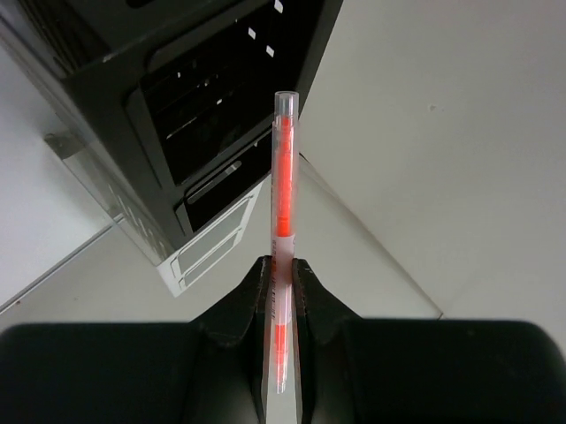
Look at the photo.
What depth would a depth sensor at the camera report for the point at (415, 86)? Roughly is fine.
From the lens, the point at (415, 86) is about 33 centimeters away.

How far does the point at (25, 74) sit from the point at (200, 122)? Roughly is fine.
The 3D distance between the point at (200, 122) and the point at (25, 74) comes to 13 centimeters.

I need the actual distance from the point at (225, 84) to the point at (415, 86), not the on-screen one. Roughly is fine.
The real-world distance between the point at (225, 84) and the point at (415, 86) is approximately 23 centimeters.

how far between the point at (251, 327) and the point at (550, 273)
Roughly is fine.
The real-world distance between the point at (251, 327) and the point at (550, 273) is approximately 40 centimeters.

